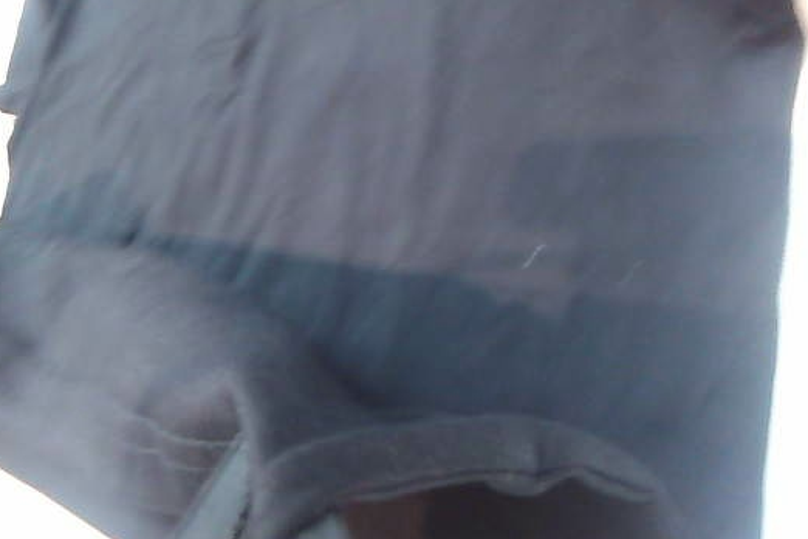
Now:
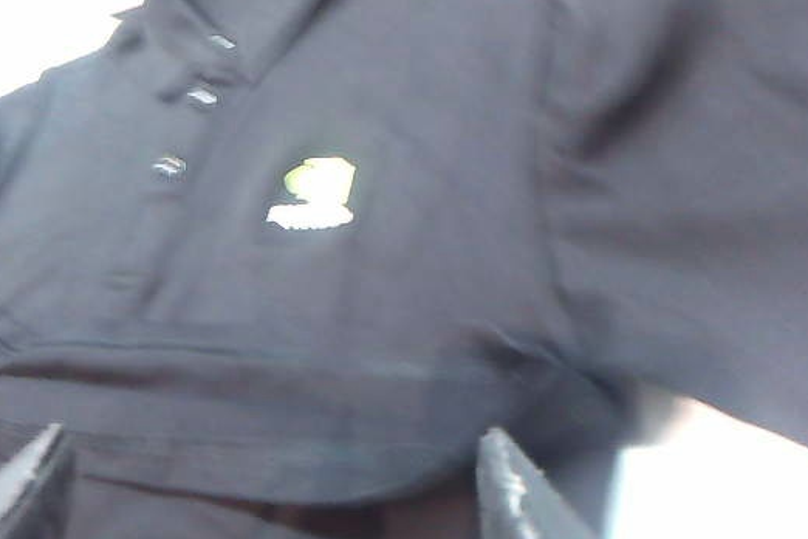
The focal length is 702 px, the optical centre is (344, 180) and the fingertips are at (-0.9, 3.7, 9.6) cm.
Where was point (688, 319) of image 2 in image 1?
out of view
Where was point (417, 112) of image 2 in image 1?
out of view
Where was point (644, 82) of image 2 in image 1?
out of view
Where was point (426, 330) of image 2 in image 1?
[547, 1]
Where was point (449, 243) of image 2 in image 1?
out of view
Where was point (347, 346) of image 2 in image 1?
[460, 42]
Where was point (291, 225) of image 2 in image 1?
out of view
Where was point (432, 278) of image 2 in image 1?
out of view
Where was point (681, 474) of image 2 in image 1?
out of view
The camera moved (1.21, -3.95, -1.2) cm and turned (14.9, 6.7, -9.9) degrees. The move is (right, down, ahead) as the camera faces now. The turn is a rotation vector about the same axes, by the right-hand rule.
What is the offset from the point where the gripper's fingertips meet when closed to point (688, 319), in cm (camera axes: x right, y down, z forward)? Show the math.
Same point in image 1: out of view, so can't triangulate
Estimated depth ≈ 20.2 cm
Right of the camera = (x - centre x) * depth / focal length = (688 - 344) * 20.2 / 702 = 9.9 cm
Down from the camera = (y - centre y) * depth / focal length = (319 - 180) * 20.2 / 702 = 4.0 cm
Offset = (right, down, depth) - fingertips = (9.9, 4.0, 20.2) - (-0.9, 3.7, 9.6) = (10.8, 0.3, 10.6) cm
Between the fingers? no
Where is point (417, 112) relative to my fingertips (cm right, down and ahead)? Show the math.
Same point in image 1: out of view, so can't triangulate
Estimated depth ≈ 31.2 cm
Right of the camera = (x - centre x) * depth / focal length = (417 - 344) * 31.2 / 702 = 3.2 cm
Down from the camera = (y - centre y) * depth / focal length = (112 - 180) * 31.2 / 702 = -3.0 cm
Offset = (right, down, depth) - fingertips = (3.2, -3.0, 31.2) - (-0.9, 3.7, 9.6) = (4.1, -6.7, 21.6) cm
Between the fingers? no
